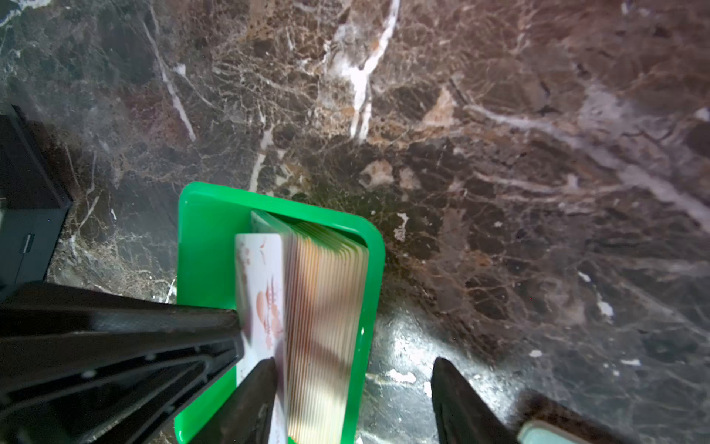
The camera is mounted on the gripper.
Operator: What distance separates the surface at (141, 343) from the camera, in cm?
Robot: Around 8.8 centimeters.
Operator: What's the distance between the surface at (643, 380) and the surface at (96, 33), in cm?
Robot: Best guess: 36.4 centimeters.
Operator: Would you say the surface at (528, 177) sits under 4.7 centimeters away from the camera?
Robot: No.
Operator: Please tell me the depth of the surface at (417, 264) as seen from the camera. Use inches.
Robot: That's 4.6 inches.
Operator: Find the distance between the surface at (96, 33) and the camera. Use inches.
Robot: 7.3 inches.
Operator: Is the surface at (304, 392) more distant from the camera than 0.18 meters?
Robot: No.
